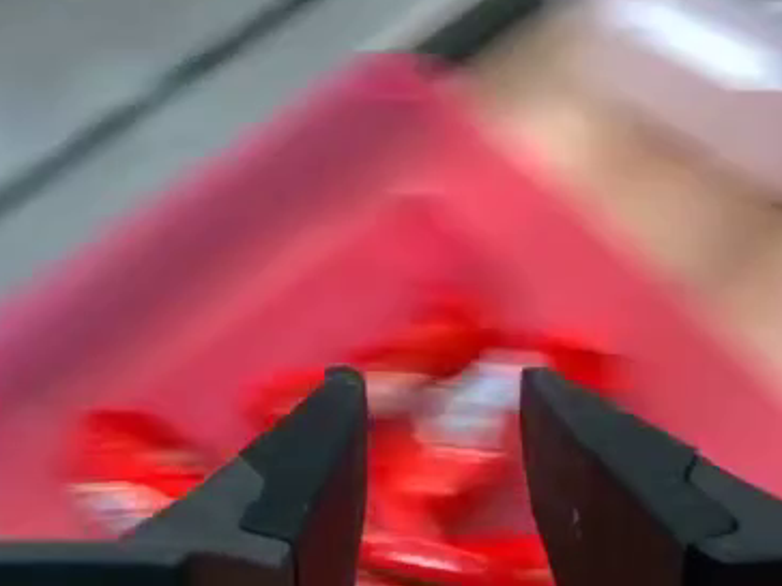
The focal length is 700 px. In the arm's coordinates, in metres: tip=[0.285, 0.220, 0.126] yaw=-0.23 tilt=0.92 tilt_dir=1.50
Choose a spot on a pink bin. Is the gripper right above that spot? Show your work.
Pink bin: at (364, 204)
Going straight down, the gripper lands at: (498, 538)
Offset right in the picture ≈ -0.042 m
Offset up in the picture ≈ 0.129 m
Picture right, in the arm's axes = (cos(yaw), sin(yaw)) = (cos(-0.23), sin(-0.23)) = (0.974, -0.228)
Picture up, in the arm's axes = (-sin(yaw), cos(yaw)) = (0.228, 0.974)
Move = offset right · picture right + offset up · picture up = -0.042 · (0.974, -0.228) + 0.129 · (0.228, 0.974) = (-0.011, 0.135) m
New position = tip + move = (0.285, 0.220) + (-0.011, 0.135) = (0.274, 0.355) m
Length of the move = √((-0.011)² + 0.135²) = 0.135 m
Lined up (within 0.02 m)? 0.135 ≥ 0.02, so no
